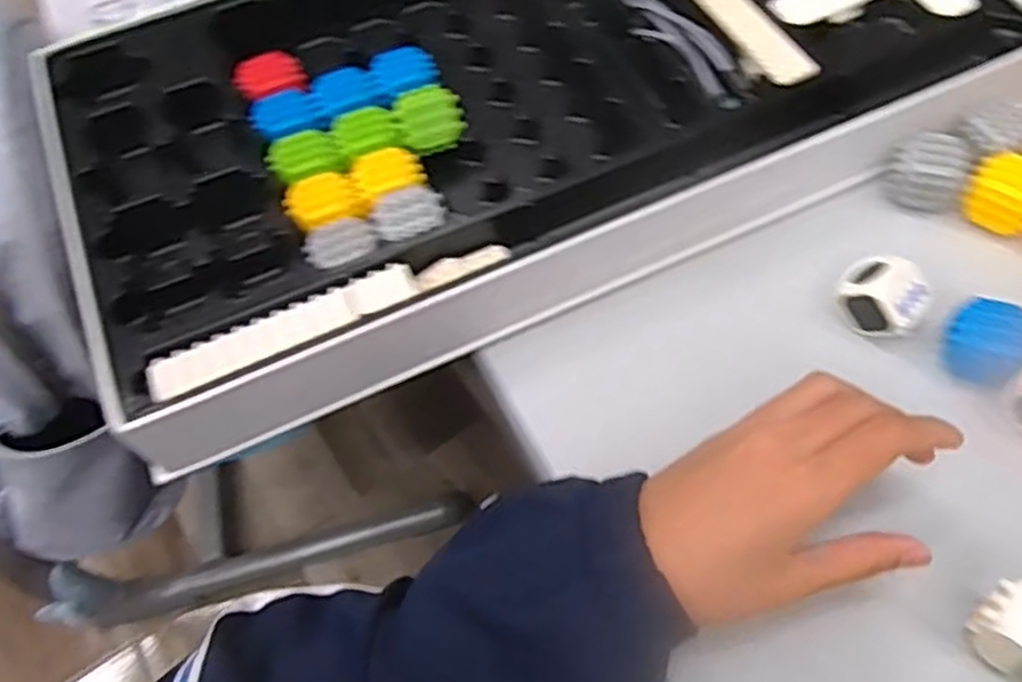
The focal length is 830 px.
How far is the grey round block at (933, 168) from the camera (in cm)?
46.9
